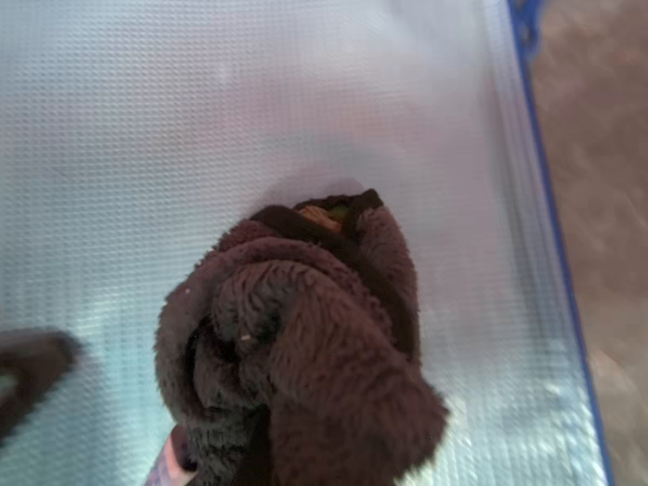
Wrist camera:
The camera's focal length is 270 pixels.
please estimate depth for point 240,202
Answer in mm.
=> 114
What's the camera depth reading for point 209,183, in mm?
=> 115
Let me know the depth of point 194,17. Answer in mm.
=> 123
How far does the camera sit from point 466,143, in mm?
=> 123
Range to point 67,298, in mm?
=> 106
